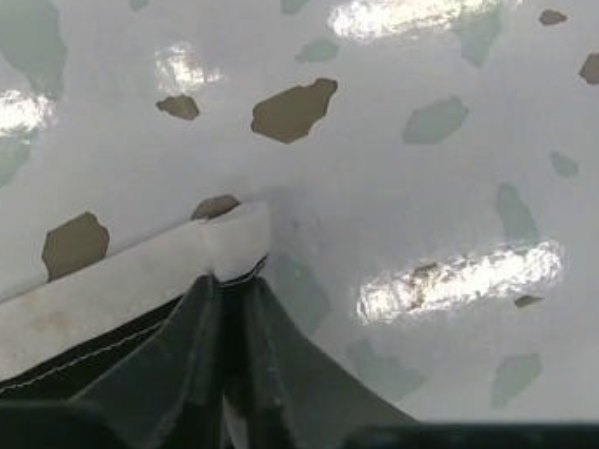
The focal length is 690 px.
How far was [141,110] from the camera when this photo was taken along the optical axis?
142 millimetres

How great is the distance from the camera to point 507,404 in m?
0.163

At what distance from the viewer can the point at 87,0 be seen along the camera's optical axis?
0.136 metres

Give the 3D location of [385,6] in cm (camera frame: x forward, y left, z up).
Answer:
(14.0, -1.7, 4.4)

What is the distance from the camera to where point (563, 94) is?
0.146m

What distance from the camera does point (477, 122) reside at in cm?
14.7

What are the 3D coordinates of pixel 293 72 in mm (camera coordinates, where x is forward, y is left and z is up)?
(142, 1, 32)

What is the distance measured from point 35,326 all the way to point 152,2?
76mm

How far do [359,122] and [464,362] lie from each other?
6.0 centimetres

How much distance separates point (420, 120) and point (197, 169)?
48 mm

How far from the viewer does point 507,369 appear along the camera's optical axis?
161 millimetres

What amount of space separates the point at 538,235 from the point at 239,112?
0.070 meters

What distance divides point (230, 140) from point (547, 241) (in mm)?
72

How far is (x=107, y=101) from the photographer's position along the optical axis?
0.463 ft

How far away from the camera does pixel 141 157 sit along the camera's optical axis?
0.473 feet

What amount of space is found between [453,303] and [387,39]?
60mm

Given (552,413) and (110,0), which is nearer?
(110,0)

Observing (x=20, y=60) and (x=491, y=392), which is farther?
(x=491, y=392)

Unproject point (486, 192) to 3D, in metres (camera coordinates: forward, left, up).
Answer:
(0.150, -0.040, 0.007)

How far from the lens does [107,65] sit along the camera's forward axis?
13.9 centimetres
